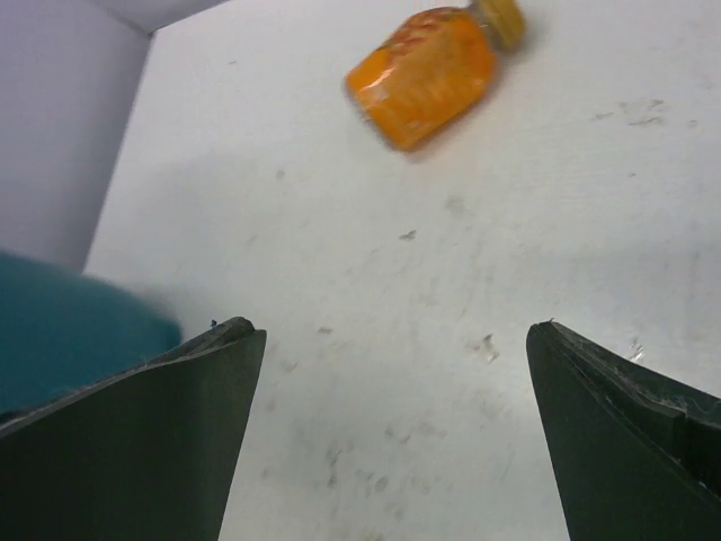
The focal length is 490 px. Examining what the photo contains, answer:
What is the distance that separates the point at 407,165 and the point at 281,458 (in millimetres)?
227

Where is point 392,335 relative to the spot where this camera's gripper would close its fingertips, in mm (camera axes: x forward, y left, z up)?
(173, -12, -25)

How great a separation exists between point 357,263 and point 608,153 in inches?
7.06

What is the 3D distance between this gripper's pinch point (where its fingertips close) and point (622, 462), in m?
0.08

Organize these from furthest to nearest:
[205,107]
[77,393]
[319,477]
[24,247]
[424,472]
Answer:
[24,247] → [205,107] → [319,477] → [424,472] → [77,393]

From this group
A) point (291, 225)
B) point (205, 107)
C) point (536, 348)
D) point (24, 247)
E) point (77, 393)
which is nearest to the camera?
point (77, 393)

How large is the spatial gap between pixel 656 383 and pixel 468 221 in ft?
0.74

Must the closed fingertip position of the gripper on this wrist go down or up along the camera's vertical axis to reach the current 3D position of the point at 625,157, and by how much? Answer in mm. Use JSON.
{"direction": "up", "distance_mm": 81}

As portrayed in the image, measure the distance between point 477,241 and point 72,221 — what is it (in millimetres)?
542

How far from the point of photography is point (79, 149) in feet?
2.10

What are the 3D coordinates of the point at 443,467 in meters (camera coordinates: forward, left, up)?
(0.277, -0.048, -0.113)

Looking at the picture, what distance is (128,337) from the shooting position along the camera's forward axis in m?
0.40

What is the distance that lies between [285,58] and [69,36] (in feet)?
1.08

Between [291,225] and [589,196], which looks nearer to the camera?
[589,196]

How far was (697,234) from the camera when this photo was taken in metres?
0.23

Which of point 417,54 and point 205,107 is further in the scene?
point 205,107

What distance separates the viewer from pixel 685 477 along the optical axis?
65mm

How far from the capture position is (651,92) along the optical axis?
0.26 m

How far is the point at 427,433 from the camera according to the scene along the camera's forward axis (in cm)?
28.9

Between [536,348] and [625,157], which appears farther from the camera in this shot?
[625,157]

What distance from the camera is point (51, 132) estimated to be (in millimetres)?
615

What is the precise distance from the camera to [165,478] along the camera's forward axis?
9.3cm

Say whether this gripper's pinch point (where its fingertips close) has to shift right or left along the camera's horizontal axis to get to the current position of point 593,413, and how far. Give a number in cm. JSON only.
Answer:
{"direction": "right", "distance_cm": 3.8}

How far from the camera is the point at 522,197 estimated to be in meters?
0.29

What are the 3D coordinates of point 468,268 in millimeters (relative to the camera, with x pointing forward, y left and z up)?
(301, -67, 1)

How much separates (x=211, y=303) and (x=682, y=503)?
41.7 cm

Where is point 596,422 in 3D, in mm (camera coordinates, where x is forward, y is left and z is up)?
(95, -48, -31)
